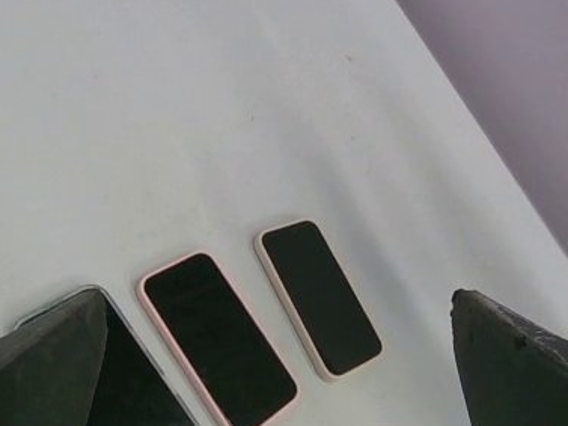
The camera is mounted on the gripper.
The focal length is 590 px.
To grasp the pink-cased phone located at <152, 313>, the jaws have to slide left.
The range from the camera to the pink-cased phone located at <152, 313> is 460 millimetres.
